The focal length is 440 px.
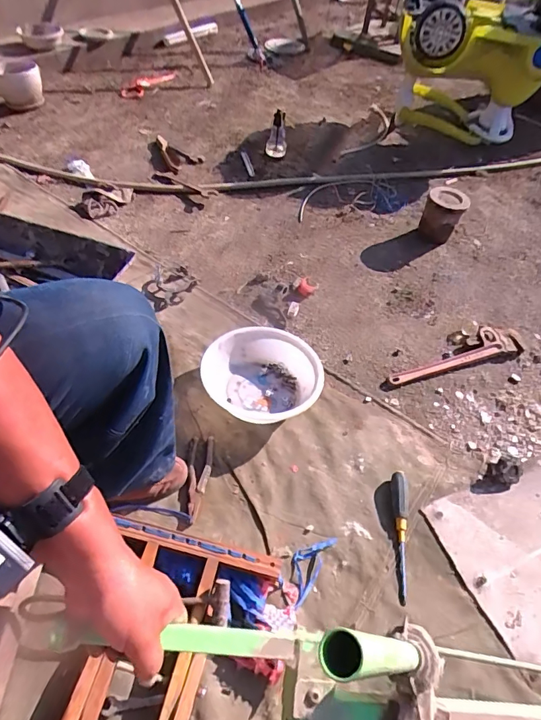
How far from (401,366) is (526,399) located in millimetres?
292

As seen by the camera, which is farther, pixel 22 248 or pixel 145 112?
pixel 145 112

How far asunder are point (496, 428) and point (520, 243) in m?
0.732

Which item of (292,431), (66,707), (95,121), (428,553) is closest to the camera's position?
(66,707)

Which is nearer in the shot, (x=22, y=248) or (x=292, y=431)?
(x=292, y=431)

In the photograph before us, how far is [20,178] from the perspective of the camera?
150.9cm

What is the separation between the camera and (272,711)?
628mm

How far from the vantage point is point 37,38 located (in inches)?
84.45

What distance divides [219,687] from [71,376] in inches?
20.53

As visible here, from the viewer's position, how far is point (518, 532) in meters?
0.820

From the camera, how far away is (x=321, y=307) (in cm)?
125.0

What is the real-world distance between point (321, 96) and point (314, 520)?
7.903 ft

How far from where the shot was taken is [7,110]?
1.954 meters

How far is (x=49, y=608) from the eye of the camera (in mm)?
660

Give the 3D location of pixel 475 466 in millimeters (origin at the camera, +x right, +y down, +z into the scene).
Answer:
(428, 222, 921)

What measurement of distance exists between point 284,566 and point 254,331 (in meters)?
0.511

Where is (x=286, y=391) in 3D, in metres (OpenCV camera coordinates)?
(0.037, 0.072, 1.014)

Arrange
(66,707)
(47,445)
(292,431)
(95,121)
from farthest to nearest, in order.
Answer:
(95,121)
(292,431)
(66,707)
(47,445)

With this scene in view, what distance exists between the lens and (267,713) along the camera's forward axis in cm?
62.8

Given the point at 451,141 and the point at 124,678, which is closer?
the point at 124,678

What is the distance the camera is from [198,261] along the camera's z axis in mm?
1357

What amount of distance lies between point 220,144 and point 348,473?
5.358 ft

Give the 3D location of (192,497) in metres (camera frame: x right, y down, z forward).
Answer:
(-0.144, 0.255, 0.814)
